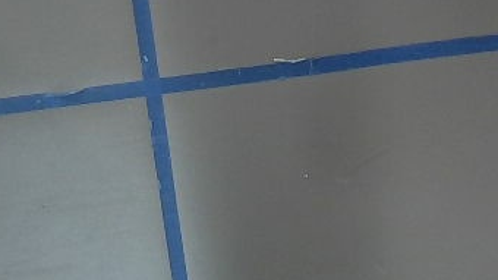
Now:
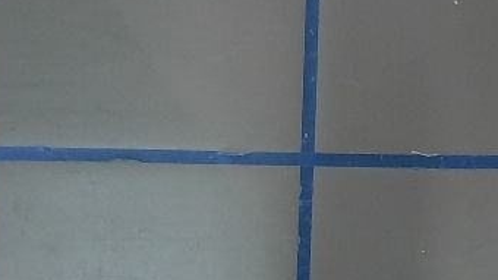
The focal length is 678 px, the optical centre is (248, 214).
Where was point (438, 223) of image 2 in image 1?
[319, 140]
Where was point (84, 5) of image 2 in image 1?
out of view
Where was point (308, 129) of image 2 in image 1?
[146, 51]
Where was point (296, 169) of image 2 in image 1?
[141, 100]
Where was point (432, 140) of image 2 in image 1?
[296, 41]
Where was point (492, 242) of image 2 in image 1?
[385, 153]
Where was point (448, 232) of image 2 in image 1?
[332, 148]
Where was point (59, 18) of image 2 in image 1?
out of view
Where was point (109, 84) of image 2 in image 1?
out of view
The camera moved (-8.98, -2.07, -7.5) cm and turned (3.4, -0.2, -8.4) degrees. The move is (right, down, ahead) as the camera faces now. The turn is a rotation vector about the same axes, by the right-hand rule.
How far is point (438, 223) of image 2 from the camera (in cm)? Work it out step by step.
Same point in image 1: (319, 140)
Lens distortion: small
Without the rotation = (319, 140) rotated by (-3.4, 0.2, 8.4) degrees = (328, 192)
Parallax in x = 328 − 438 = -110 px
Pixels from centre = 328 − 248 = 80 px
Depth = (focal length × move right − pixels from centre × move ahead) ÷ parallax = (678 × (-8.98) − 80 × (-7.5)) ÷ (-110) = (-6088.44 − (-600)) ÷ (-110) = -5488.44 ÷ (-110) = 49.9 cm
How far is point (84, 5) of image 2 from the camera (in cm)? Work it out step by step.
Same point in image 1: out of view, so can't triangulate
Depth by eye ≈ 48.1 cm
